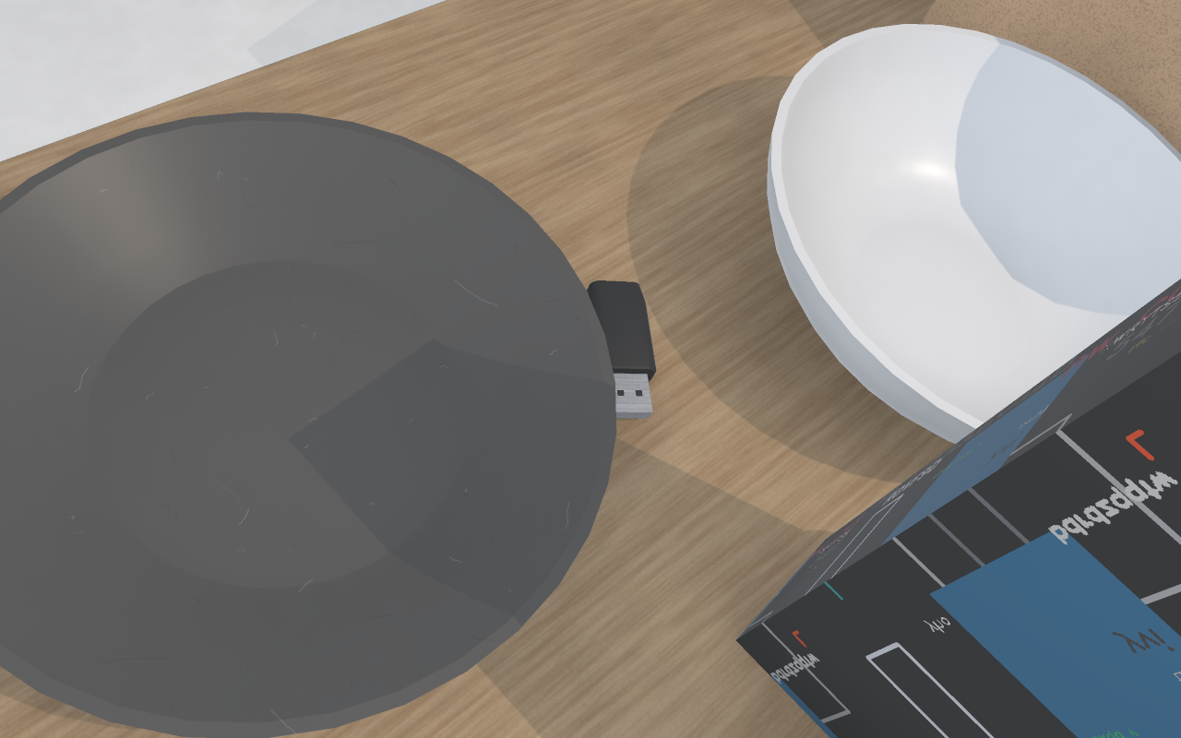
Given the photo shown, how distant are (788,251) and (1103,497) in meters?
0.13

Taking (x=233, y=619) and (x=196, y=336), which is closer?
(x=233, y=619)

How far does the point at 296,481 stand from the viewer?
0.764 ft

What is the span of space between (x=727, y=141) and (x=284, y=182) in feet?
0.49

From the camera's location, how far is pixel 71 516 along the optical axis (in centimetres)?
21.3

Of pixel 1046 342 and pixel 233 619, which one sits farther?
pixel 1046 342

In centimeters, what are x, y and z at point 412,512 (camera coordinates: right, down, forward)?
(-4.4, 3.5, 23.6)

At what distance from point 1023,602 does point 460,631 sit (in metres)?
0.11

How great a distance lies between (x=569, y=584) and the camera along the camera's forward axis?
24.1 cm

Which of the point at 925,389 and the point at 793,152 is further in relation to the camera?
the point at 793,152

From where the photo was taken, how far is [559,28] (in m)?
0.34

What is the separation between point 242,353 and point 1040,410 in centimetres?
18.6

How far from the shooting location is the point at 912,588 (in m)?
0.18

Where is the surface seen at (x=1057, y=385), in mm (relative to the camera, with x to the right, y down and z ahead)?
(81, 3, 166)

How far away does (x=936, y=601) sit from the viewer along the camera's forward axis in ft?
0.58

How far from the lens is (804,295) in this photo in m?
0.26

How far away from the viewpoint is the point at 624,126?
1.056ft

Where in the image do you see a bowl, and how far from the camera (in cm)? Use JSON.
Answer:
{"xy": [964, 215], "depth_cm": 33.4}
